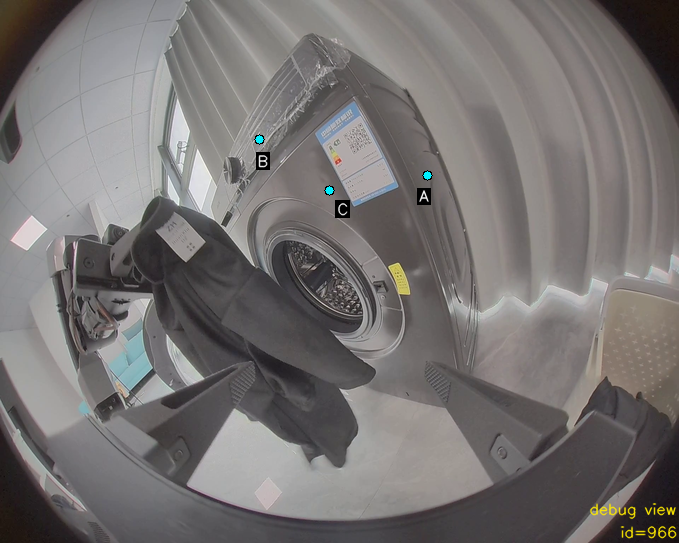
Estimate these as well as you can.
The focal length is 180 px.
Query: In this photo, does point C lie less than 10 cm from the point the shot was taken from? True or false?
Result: False
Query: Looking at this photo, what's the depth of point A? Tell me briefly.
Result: 25.6 cm from the camera.
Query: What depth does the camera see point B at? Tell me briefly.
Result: Roughly 24.3 cm.
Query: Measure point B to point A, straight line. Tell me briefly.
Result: Somewhere around 27.9 cm.
